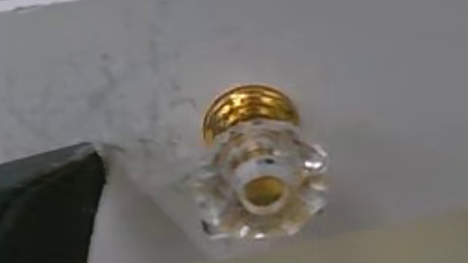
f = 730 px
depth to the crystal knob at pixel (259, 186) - 4.1 inches
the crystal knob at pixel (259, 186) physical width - 0.7 inches
